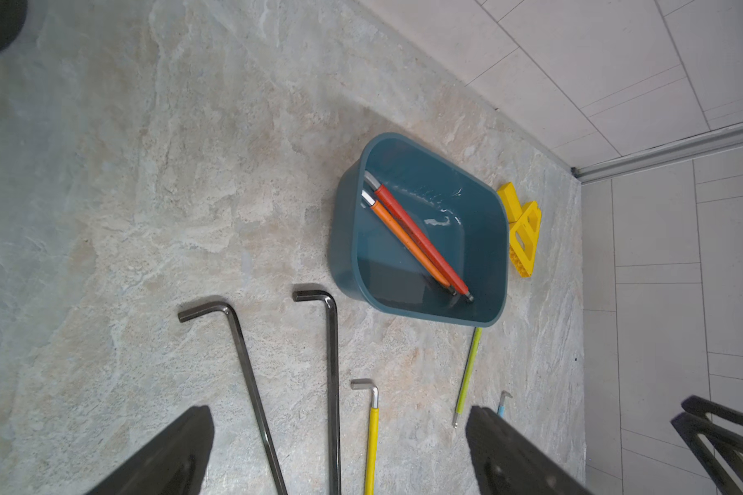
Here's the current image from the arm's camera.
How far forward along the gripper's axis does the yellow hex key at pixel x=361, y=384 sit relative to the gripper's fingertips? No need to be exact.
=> Approximately 6 inches.
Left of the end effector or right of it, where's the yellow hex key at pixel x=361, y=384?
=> Right.
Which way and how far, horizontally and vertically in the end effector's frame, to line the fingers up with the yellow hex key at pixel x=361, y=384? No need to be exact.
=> Right: 1 inch; down: 6 inches.
